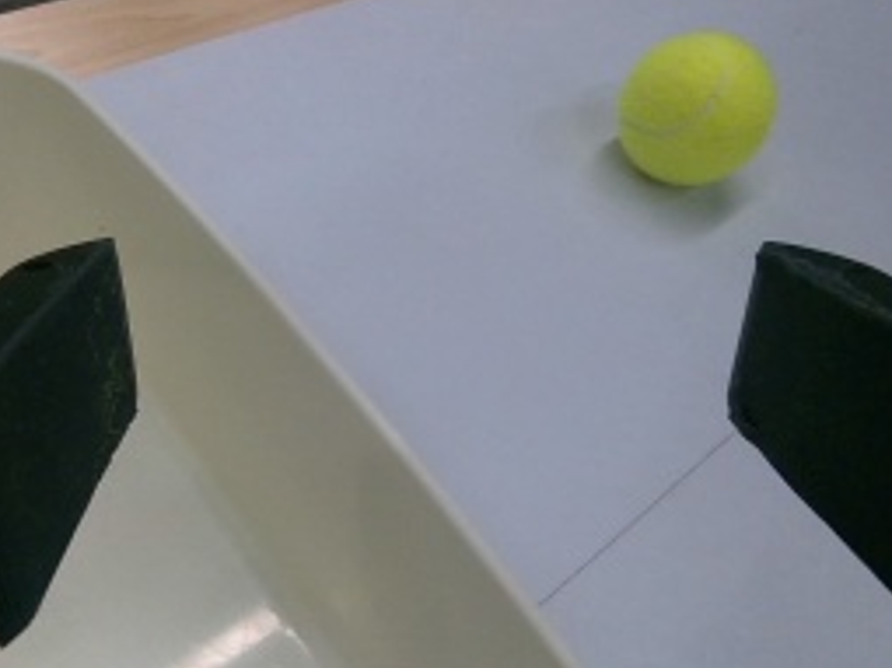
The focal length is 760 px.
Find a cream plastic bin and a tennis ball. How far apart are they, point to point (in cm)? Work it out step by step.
Cream plastic bin: at (285, 610), depth ≈ 21.3 cm
Tennis ball: at (697, 120), depth ≈ 31.6 cm
Offset in the image plane ≈ 23.2 cm
Depth offset = 31.6 − 21.3 = 10.3 cm
Distance = √(offset in the image plane² + depth offset²) = √(23.2² + 10.3²) = 25.4 cm
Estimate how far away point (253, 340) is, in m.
0.18
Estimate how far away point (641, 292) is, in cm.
31.3
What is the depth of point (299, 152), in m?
0.34
